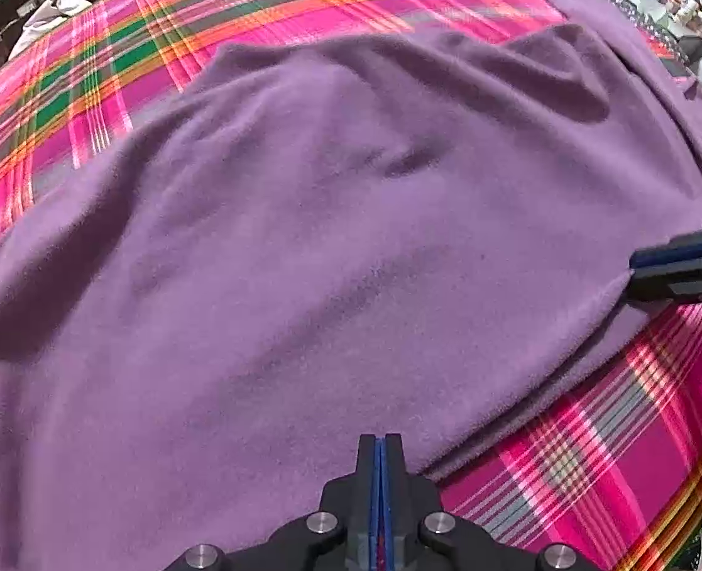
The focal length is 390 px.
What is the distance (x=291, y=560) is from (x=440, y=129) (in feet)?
0.683

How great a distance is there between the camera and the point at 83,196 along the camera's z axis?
0.179 m

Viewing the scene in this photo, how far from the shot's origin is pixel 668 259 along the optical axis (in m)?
0.144

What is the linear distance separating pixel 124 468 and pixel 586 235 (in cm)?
26.0

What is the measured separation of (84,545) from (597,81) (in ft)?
1.444

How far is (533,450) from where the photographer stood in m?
0.140

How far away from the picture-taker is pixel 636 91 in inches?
8.38

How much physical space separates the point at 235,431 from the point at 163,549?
69mm

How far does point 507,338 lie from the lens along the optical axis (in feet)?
0.520

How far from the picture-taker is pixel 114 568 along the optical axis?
11.8cm

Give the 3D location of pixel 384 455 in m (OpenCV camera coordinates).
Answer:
(0.010, 0.051, 0.107)

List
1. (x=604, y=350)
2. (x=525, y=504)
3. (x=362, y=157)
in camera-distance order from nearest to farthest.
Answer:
(x=525, y=504), (x=604, y=350), (x=362, y=157)

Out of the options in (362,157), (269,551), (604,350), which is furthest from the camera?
(362,157)

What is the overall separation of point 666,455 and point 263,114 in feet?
0.939

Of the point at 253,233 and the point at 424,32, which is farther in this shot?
the point at 424,32

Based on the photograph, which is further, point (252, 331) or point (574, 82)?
point (574, 82)

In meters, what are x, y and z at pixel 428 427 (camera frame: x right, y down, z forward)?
(0.031, 0.056, 0.143)

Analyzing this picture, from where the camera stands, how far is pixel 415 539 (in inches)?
2.83

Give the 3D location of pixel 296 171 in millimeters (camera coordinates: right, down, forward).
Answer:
(-28, -58, 188)

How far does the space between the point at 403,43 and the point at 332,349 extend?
197 millimetres

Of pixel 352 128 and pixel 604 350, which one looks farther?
pixel 352 128

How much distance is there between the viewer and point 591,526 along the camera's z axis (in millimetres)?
123

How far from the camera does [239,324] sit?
0.160 metres
